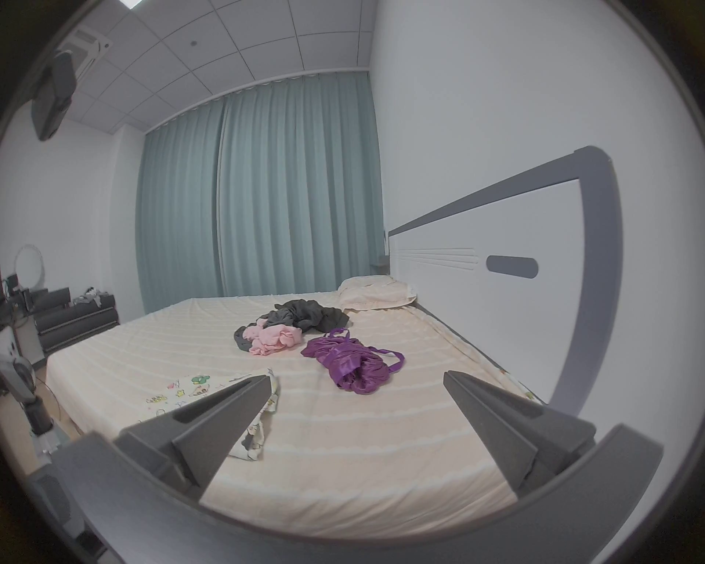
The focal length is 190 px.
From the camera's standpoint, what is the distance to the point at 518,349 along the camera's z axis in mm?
313

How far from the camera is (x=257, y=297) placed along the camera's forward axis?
4.917 feet

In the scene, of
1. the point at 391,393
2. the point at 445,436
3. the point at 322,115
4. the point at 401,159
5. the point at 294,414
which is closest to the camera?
the point at 445,436

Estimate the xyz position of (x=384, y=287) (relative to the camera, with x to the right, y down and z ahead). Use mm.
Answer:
(183, 23, 1052)

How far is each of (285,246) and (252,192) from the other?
67.8 centimetres

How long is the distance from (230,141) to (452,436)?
2755 mm

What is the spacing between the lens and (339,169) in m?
1.721

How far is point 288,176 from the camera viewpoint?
5.553 feet

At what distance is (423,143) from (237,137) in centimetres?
207.6

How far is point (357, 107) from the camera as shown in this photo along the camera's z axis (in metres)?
1.595

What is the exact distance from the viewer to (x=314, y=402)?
373 mm

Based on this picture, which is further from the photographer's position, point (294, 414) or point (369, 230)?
point (369, 230)

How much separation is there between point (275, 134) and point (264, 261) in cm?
137.3

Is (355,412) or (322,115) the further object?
(322,115)

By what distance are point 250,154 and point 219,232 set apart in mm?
900

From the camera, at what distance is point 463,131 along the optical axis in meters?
0.415

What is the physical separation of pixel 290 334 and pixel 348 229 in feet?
4.684

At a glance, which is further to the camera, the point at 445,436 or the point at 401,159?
the point at 401,159

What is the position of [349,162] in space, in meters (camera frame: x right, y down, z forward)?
(-0.021, -1.212, 1.718)

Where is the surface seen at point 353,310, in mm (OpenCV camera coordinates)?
(10, 141, 992)

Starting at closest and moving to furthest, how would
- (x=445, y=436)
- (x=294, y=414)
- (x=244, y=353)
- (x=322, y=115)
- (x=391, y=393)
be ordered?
1. (x=445, y=436)
2. (x=294, y=414)
3. (x=391, y=393)
4. (x=244, y=353)
5. (x=322, y=115)

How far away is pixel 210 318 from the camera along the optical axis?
3.143 ft

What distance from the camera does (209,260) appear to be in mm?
1765
